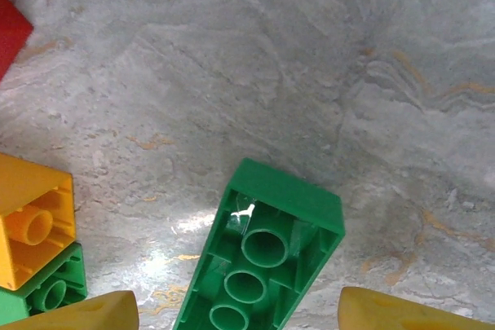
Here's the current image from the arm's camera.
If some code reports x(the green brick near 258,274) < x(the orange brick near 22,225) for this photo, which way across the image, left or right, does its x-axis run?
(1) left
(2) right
(1) left

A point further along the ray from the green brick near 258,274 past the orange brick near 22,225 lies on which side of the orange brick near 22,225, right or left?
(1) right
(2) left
(2) left

